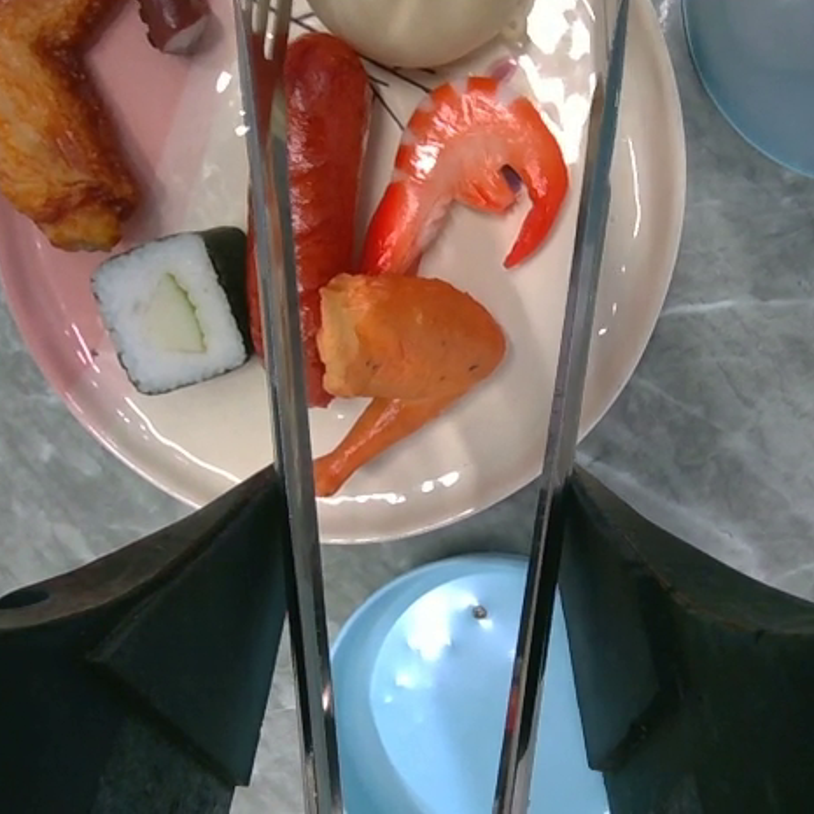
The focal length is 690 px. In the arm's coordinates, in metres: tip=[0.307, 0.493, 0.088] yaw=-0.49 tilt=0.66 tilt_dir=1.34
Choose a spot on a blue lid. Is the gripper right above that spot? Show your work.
Blue lid: pixel (422, 660)
Spot straight below the gripper: (472, 404)
Gap right in the picture ≈ -0.018 m
Gap up in the picture ≈ -0.092 m
Picture right, in the arm's axes = (cos(yaw), sin(yaw)) = (cos(-0.49), sin(-0.49)) = (0.882, -0.471)
Picture up, in the arm's axes = (-sin(yaw), cos(yaw)) = (0.471, 0.882)
Move = gap right × picture right + gap up × picture up = -0.018 × (0.882, -0.471) + (-0.092) × (0.471, 0.882) = (-0.059, -0.073) m
Target = tip + move = (0.307, 0.493) + (-0.059, -0.073) = (0.248, 0.420) m
Length of the move = √((-0.059)² + (-0.073)²) = 0.094 m
Lined up (within 0.02 m)? 0.094 ≥ 0.02, so no
